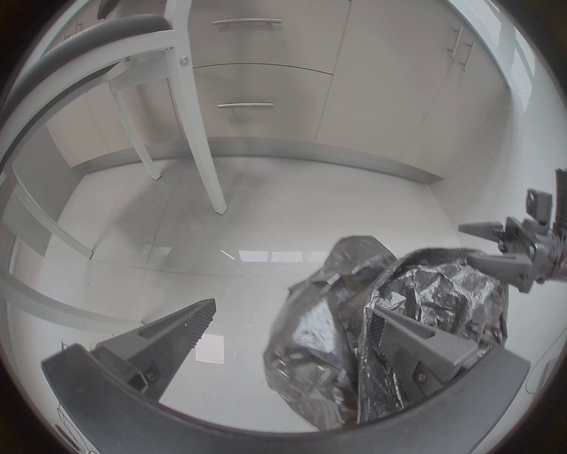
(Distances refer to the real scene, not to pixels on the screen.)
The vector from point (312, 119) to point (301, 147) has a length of 6 in.
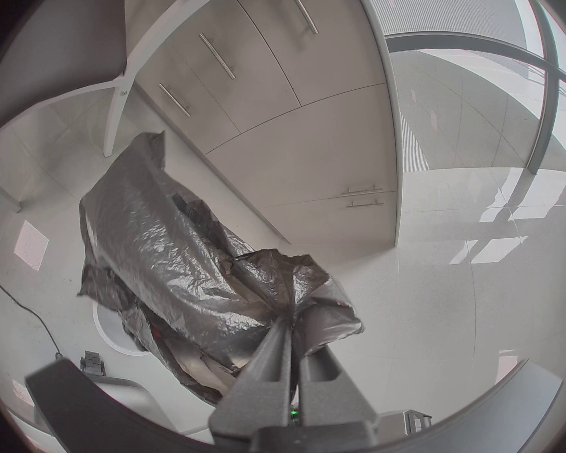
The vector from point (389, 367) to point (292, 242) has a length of 36 in.
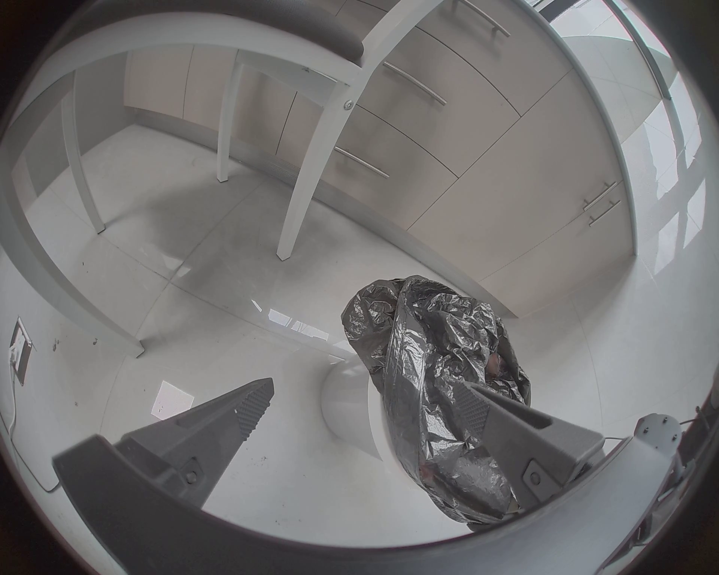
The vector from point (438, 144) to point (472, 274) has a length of 19 in.
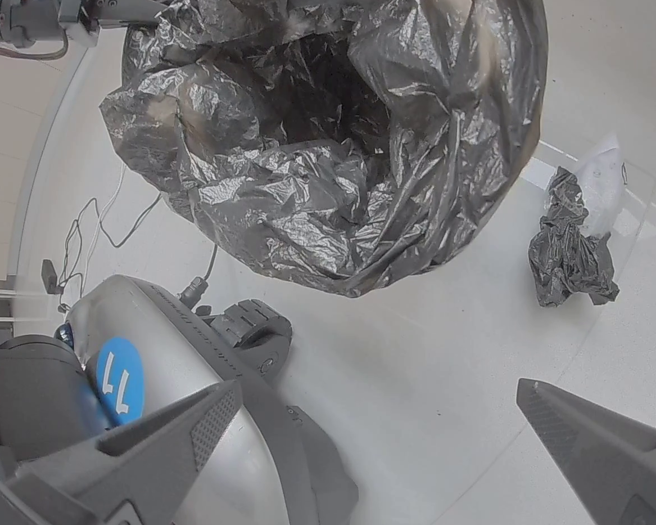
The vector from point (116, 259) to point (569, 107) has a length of 43 in.
